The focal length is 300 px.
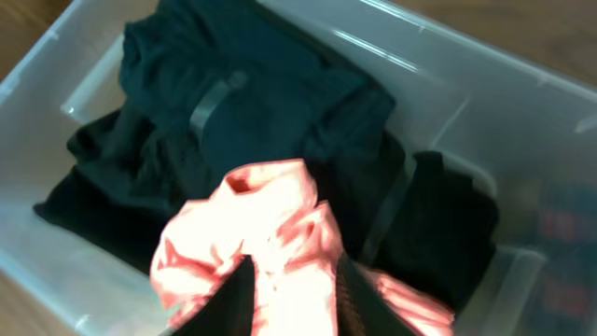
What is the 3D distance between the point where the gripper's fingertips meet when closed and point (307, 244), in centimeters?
8.5

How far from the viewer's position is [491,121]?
23.8 cm

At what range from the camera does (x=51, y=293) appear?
0.645 ft

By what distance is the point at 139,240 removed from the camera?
234 mm

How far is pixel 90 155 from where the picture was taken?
9.85 inches

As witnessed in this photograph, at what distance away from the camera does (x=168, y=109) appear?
0.766 ft

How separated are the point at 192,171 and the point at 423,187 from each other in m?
0.18

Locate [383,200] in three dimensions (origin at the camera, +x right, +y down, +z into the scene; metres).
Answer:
(0.068, 0.026, 0.233)

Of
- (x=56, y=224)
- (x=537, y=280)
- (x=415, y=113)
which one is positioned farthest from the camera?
(x=415, y=113)

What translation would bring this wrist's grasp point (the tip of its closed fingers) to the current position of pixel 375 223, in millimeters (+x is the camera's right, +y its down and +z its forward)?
(61, 8, 135)

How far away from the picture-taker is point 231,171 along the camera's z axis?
0.23 meters

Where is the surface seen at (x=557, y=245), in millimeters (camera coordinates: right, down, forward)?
(166, 50, 190)

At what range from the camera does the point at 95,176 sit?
0.24m

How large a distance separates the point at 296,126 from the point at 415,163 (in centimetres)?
10.6

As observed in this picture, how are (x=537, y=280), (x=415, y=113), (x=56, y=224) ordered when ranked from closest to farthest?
(x=537, y=280) → (x=56, y=224) → (x=415, y=113)

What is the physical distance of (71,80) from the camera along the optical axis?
23.6 cm

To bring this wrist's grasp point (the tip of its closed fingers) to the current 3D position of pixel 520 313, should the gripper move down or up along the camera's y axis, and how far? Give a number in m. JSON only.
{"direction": "down", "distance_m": 0.055}

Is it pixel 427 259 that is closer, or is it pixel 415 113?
pixel 427 259

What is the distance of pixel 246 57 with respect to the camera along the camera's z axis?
242 millimetres

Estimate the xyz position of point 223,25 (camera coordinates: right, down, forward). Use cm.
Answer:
(-6.0, -11.7, 24.9)

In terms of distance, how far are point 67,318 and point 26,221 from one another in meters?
0.08

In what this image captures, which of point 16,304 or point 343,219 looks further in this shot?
point 16,304

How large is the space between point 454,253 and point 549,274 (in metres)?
0.05

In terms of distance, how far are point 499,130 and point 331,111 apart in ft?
0.46

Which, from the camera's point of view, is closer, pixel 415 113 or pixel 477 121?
pixel 477 121

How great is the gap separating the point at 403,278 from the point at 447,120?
5.49 inches

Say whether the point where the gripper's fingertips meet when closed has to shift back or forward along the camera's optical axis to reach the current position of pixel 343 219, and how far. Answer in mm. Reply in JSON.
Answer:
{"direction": "forward", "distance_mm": 134}
